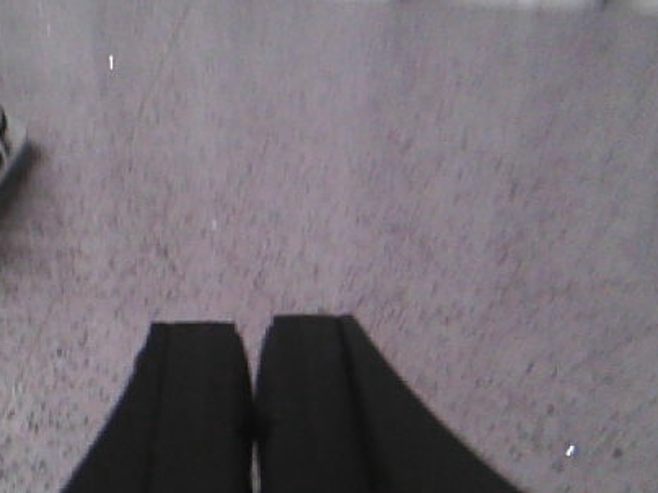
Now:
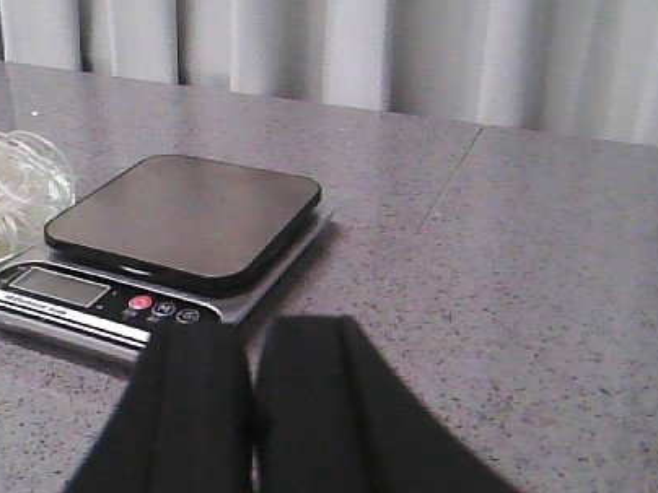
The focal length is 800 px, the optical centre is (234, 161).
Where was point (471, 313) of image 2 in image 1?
[188, 241]
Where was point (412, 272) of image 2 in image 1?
[123, 197]
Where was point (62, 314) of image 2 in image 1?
out of view
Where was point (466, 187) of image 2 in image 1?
[179, 71]
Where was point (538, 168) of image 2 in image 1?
[252, 35]
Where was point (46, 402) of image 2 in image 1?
out of view
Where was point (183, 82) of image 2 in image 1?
out of view
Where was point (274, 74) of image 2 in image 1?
out of view
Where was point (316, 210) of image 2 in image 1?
[4, 138]
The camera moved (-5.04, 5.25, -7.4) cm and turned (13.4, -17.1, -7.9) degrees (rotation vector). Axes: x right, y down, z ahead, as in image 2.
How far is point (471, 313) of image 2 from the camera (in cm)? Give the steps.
In image 1: (188, 241)
Lens distortion: small
Corrected for the turn = (188, 241) rotated by (-13.4, 17.1, 7.9) degrees = (410, 453)
Disparity in y = 453 - 313 = 140 px
Pixels from centre = 453 - 161 = 292 px
Depth = (focal length * move down - pixels from centre * move ahead) / disparity = (800 * 5.25 - 292 * (-7.4)) / 140 = (4200 - (-2160.8)) / 140 = 6360.8 / 140 = 45.4 cm
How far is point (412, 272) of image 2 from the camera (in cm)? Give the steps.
In image 1: (123, 197)
Lens distortion: small
Corrected for the turn = (123, 197) rotated by (-13.4, 17.1, 7.9) degrees = (347, 392)
Disparity in y = 392 - 272 = 120 px
Pixels from centre = 392 - 161 = 231 px
Depth = (focal length * move down - pixels from centre * move ahead) / disparity = (800 * 5.25 - 231 * (-7.4)) / 120 = (4200 - (-1709.4)) / 120 = 5909.4 / 120 = 49.2 cm
